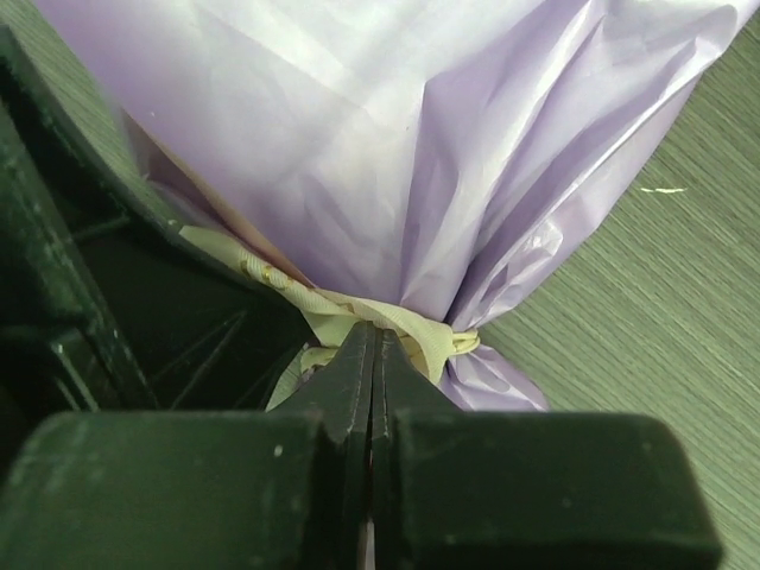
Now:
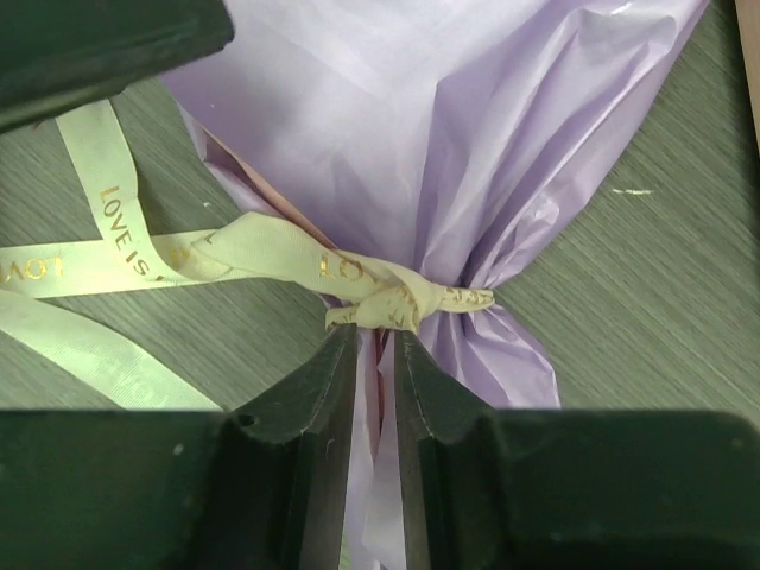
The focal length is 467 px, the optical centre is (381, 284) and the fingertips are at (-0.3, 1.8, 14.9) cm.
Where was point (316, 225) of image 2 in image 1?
[288, 257]
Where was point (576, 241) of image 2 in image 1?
[601, 249]
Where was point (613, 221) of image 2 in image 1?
[642, 225]
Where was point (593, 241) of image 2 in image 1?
[619, 249]
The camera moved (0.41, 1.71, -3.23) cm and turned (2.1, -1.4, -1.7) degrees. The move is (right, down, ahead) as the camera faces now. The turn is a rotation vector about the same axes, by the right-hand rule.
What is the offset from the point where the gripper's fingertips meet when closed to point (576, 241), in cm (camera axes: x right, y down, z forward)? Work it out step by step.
In image 1: (601, 249)
Lens distortion: small
With the camera's turn undone = (601, 249) rotated by (-2.1, 1.4, 1.7) degrees = (615, 273)
Parallax in x = 615 - 576 = 39 px
Pixels from centre = 615 - 381 = 234 px
Depth = (focal length * move right - pixels from centre * move ahead) / parallax = (467 * 0.41 - 234 * (-3.23)) / 39 = (191.47 - (-755.82)) / 39 = 947.29 / 39 = 24.3 cm
Right of the camera = (x - centre x) * depth / focal length = (576 - 381) * 24.3 / 467 = 10.1 cm
Down from the camera = (y - centre y) * depth / focal length = (241 - 284) * 24.3 / 467 = -2.2 cm
Offset = (right, down, depth) - fingertips = (10.1, -2.2, 24.3) - (-0.3, 1.8, 14.9) = (10.4, -4.0, 9.4) cm
Between the fingers? no
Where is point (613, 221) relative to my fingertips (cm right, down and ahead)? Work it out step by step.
In image 1: (642, 225)
Lens distortion: small
With the camera's turn undone = (642, 225) rotated by (-2.1, 1.4, 1.7) degrees = (658, 250)
Parallax in x = 658 - 613 = 45 px
Pixels from centre = 658 - 381 = 277 px
Depth = (focal length * move right - pixels from centre * move ahead) / parallax = (467 * 0.41 - 277 * (-3.23)) / 45 = (191.47 - (-894.71)) / 45 = 1086.18 / 45 = 24.1 cm
Right of the camera = (x - centre x) * depth / focal length = (613 - 381) * 24.1 / 467 = 12.0 cm
Down from the camera = (y - centre y) * depth / focal length = (221 - 284) * 24.1 / 467 = -3.3 cm
Offset = (right, down, depth) - fingertips = (12.0, -3.3, 24.1) - (-0.3, 1.8, 14.9) = (12.3, -5.1, 9.2) cm
Between the fingers? no
